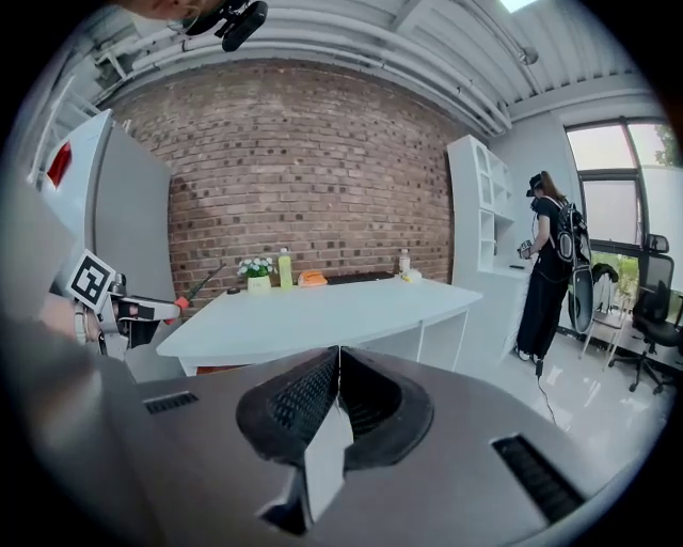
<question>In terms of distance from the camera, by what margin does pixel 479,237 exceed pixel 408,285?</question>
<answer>Roughly 7.6 in farther from the camera.</answer>
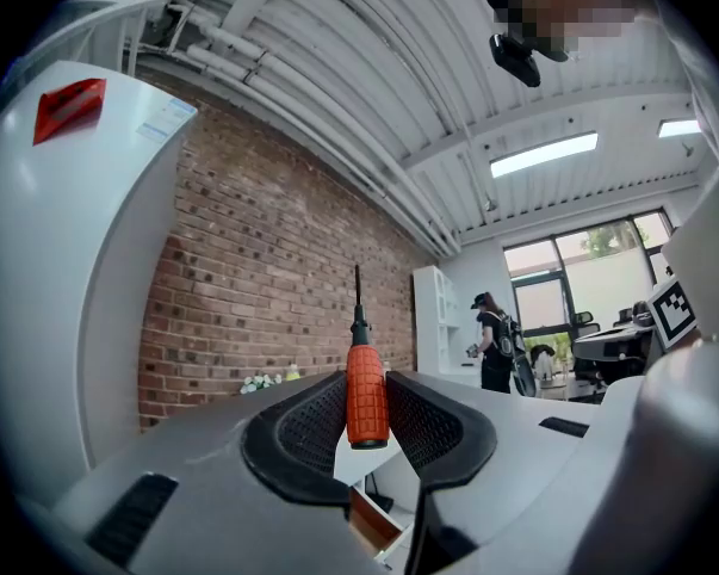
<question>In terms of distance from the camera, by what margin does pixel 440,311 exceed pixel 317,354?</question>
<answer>Roughly 31.3 in farther from the camera.</answer>
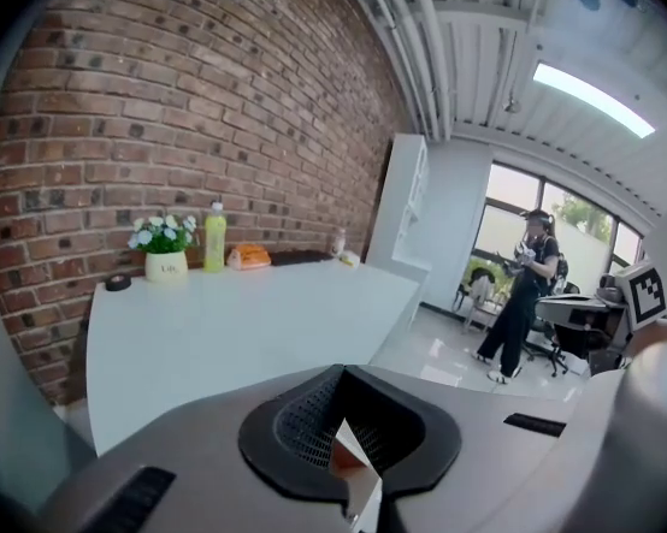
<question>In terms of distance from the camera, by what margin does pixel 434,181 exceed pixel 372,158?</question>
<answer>Roughly 37.7 in farther from the camera.</answer>
